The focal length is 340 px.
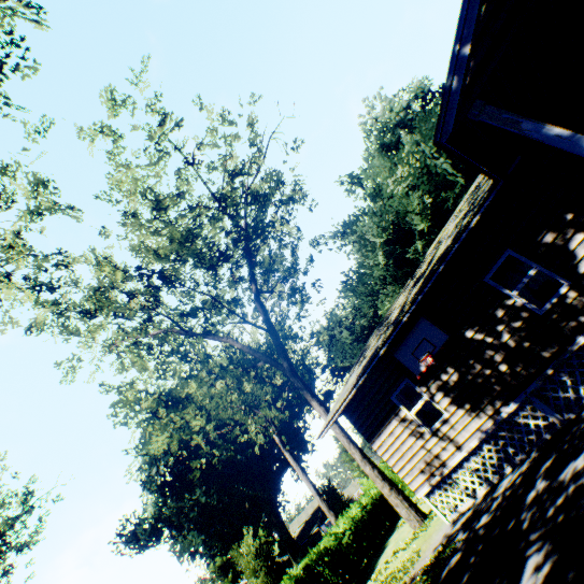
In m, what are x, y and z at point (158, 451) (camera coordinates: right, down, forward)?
(-15.13, 17.88, 38.67)

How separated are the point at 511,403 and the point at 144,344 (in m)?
19.8

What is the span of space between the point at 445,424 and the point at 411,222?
22089mm

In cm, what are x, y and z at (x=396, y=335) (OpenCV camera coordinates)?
(314, 129, 1066)

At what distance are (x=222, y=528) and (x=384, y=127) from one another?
47970mm

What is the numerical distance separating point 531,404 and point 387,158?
36.3 meters

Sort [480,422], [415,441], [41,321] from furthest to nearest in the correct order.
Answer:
[41,321], [415,441], [480,422]

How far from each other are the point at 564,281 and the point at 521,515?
5.44 m

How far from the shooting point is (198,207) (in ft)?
62.6

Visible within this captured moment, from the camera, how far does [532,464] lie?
8.88 m

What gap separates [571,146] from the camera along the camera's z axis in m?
4.62

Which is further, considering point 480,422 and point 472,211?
point 480,422

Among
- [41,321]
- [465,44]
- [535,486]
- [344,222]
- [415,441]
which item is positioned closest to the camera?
[465,44]

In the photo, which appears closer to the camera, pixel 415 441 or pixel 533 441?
pixel 533 441

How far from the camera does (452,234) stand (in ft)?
34.6

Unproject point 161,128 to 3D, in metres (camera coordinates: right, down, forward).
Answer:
(-6.16, -7.72, 15.71)

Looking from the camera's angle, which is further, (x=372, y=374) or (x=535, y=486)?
(x=372, y=374)

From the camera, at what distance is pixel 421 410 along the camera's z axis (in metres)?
15.7

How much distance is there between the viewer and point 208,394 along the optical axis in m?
20.2

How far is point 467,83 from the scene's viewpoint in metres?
5.29

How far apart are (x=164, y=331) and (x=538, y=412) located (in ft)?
58.0

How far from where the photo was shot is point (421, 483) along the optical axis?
11.8 m

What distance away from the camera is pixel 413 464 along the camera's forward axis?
11.9 m
